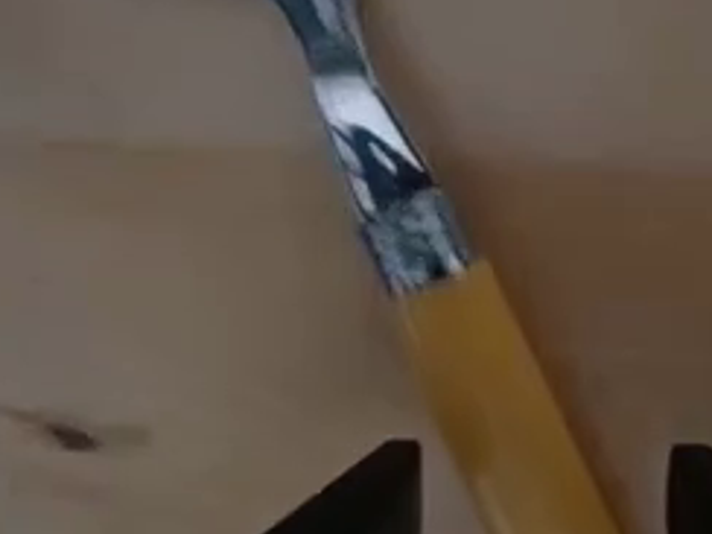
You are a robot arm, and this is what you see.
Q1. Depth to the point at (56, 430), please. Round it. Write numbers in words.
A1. Six inches.

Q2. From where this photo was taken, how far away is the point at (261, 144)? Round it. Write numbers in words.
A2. Five inches.

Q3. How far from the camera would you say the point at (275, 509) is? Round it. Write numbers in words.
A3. Six inches.

